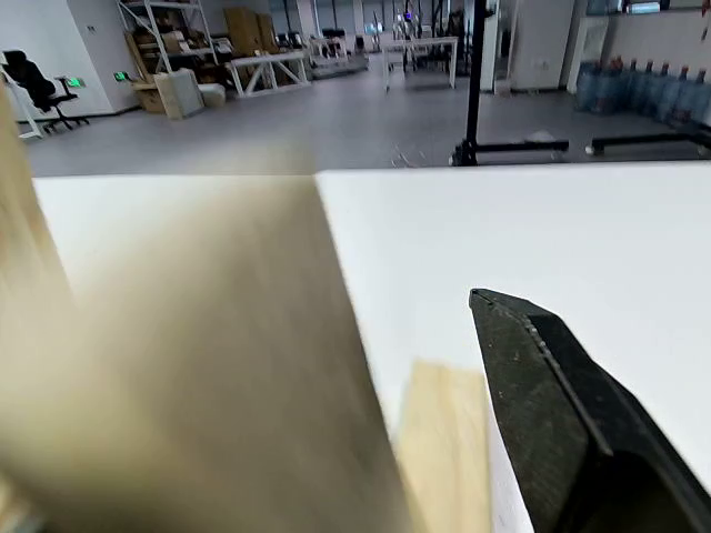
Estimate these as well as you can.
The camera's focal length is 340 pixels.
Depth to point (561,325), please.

7.0 cm

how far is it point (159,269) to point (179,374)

2.4 cm

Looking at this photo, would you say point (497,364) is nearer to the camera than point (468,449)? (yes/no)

Yes

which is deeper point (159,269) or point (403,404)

Point (403,404)

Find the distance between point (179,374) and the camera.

6.3 cm

